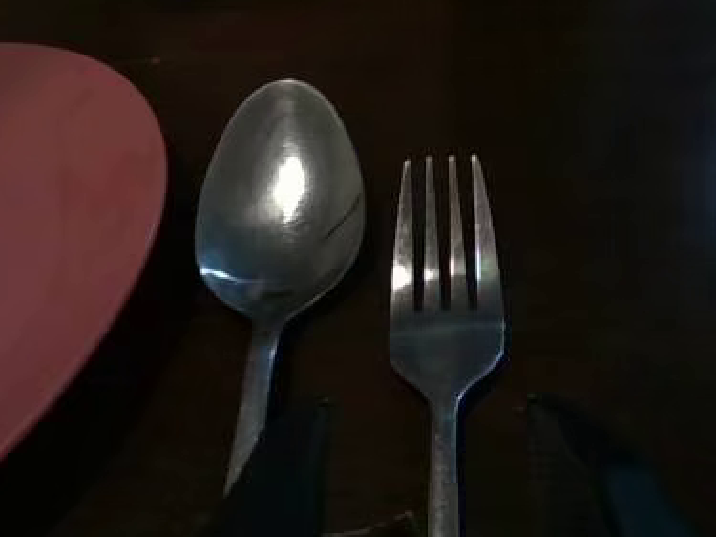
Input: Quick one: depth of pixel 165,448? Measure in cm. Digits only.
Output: 15.4
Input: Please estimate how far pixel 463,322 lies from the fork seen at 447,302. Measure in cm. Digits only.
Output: 0.6
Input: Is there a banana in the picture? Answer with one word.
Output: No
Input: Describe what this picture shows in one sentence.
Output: A metal spoon and a metal fork lie side by side on a dark surface, with part of a reddish plate on the left.
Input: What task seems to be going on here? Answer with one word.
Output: Table-setting
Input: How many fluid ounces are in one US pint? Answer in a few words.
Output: 16 fluid ounces
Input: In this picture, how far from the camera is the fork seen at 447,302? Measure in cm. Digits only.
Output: 16.0
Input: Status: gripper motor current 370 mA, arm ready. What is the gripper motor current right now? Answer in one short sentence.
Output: The gripper motor current is 370 mA.
